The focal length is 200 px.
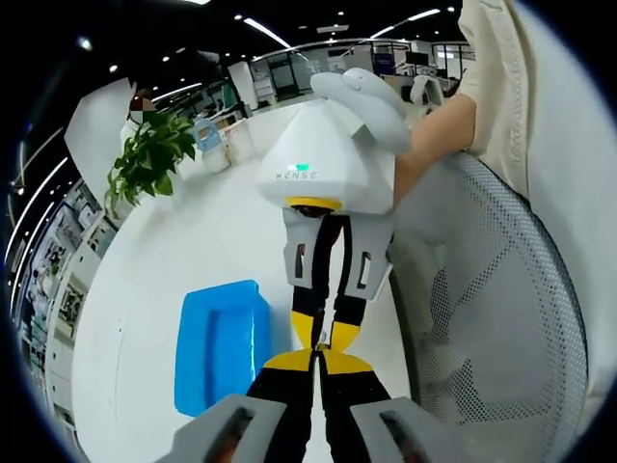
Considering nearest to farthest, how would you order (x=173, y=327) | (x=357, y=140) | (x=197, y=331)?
(x=357, y=140), (x=197, y=331), (x=173, y=327)

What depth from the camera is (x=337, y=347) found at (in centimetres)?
14.9

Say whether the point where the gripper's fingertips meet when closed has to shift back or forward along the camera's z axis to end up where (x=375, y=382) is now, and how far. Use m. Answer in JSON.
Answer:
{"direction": "back", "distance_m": 0.049}

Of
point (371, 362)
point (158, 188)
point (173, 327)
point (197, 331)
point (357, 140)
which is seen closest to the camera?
point (357, 140)

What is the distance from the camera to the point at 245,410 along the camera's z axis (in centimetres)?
4.7

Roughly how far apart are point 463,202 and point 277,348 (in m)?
0.28

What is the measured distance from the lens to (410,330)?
217 millimetres

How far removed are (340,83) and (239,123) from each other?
63.0cm

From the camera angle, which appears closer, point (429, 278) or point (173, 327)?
point (429, 278)

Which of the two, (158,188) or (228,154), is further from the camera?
(228,154)

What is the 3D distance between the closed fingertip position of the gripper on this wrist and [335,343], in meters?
0.04

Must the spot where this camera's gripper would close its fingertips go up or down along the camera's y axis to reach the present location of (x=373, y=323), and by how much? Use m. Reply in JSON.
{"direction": "down", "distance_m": 0.029}

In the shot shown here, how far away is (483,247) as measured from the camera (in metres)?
0.16

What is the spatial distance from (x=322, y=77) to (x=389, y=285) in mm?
236

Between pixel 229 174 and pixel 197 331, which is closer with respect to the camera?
pixel 197 331

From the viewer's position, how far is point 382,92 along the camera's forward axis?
0.206 ft

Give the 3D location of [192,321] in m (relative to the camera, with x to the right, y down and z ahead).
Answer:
(-0.174, 0.098, 0.226)

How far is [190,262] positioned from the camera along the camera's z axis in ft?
1.18

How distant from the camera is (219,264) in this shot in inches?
13.25

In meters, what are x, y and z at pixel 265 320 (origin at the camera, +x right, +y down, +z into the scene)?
(-0.067, 0.088, 0.235)

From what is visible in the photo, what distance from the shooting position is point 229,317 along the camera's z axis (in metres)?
0.26

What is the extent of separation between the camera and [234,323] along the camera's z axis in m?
0.25

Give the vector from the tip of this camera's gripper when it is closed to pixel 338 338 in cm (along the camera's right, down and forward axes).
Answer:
(1.1, 1.1, 3.3)

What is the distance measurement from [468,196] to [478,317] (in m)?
0.13

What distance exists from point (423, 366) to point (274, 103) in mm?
6031

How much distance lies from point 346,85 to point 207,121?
700 millimetres

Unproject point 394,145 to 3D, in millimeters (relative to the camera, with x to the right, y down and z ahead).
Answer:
(31, -43, 72)
